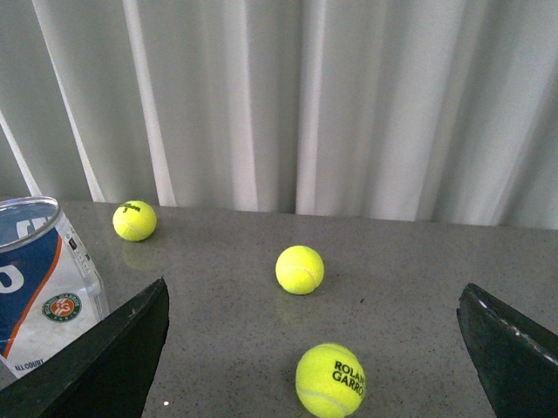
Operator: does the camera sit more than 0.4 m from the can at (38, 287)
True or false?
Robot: False.
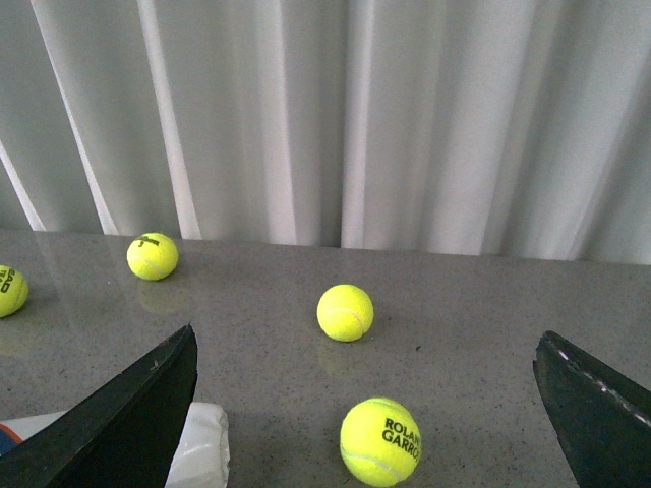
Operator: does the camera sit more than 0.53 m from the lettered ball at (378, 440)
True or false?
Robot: False.
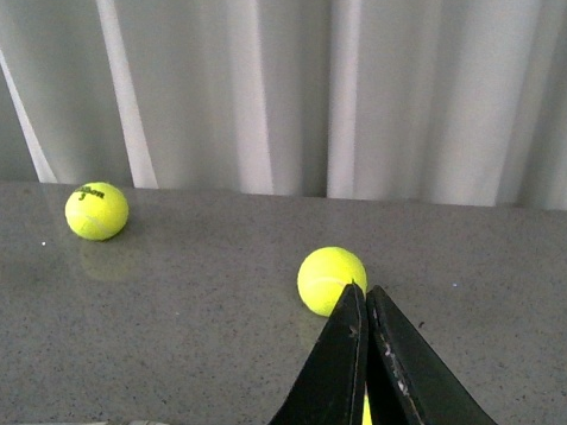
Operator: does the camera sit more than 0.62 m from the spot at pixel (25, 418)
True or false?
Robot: False.
